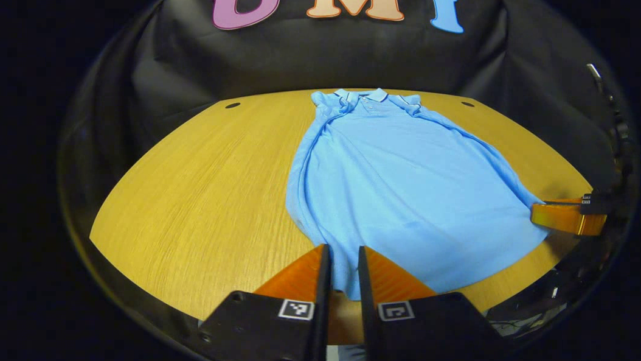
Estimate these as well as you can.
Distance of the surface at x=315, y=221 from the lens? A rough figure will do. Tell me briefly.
In camera coordinates, the surface at x=315, y=221 has a depth of 17 cm.

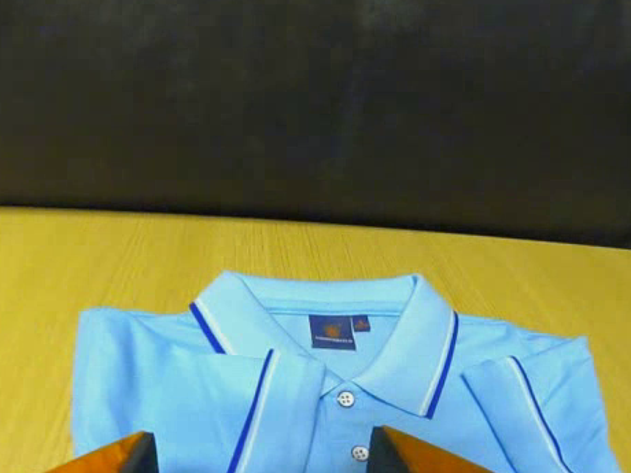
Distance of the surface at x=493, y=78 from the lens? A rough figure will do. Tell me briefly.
In camera coordinates, the surface at x=493, y=78 has a depth of 30 cm.

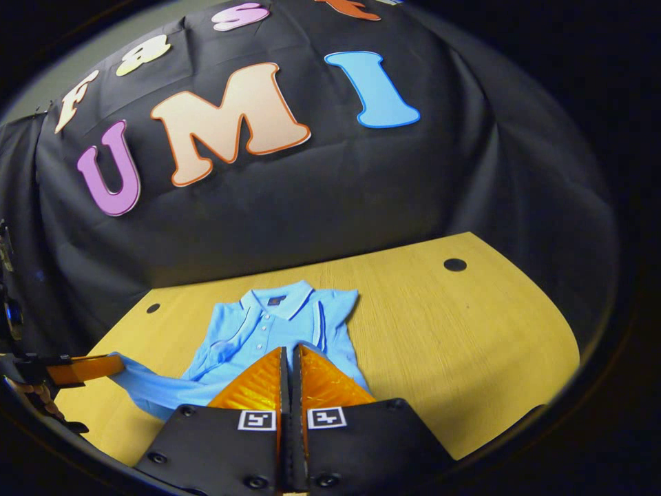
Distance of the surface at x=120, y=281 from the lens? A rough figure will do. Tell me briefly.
In camera coordinates, the surface at x=120, y=281 has a depth of 45 cm.

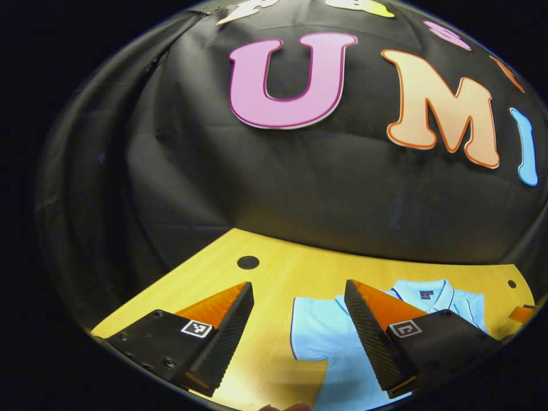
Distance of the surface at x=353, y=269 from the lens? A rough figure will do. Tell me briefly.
In camera coordinates, the surface at x=353, y=269 has a depth of 36 cm.

